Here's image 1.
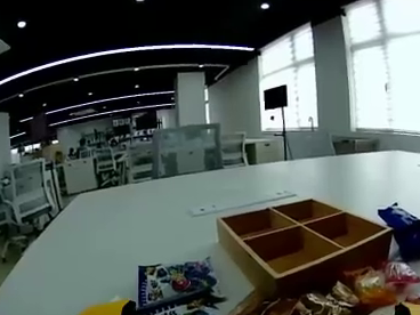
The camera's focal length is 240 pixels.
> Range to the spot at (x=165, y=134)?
About 151.5 cm
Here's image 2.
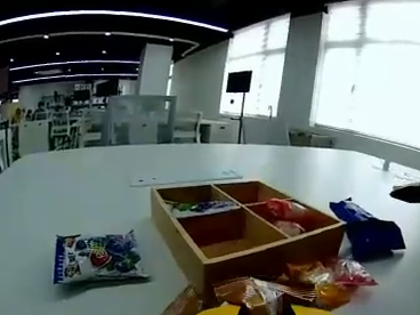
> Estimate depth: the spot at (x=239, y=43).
About 434.2 cm
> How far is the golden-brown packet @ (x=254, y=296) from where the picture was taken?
About 10.0 cm
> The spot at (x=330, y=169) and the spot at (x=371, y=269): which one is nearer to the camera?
The spot at (x=371, y=269)
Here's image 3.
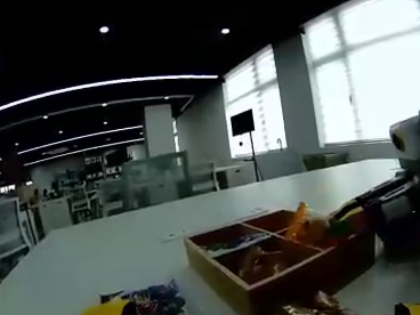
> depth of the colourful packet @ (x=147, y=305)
About 21.9 cm
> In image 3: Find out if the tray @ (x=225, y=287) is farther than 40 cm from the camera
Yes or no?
No
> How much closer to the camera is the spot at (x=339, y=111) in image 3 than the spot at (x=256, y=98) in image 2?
128.7 cm
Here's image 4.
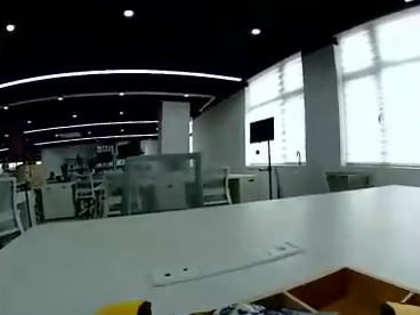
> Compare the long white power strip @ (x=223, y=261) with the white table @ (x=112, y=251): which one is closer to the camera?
The long white power strip
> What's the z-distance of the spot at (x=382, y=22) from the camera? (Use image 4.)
About 194.3 cm
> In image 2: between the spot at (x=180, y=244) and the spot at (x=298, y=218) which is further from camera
The spot at (x=298, y=218)
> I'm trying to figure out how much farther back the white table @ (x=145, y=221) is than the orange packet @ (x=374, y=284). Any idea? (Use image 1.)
About 36.8 cm
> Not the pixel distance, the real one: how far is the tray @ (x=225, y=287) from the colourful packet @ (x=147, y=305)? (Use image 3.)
About 9.0 cm
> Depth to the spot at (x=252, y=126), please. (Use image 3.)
About 363.6 cm
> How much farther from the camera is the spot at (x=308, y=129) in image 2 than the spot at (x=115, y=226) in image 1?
231.8 cm
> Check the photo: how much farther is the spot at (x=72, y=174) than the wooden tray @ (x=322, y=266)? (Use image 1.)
About 469.1 cm
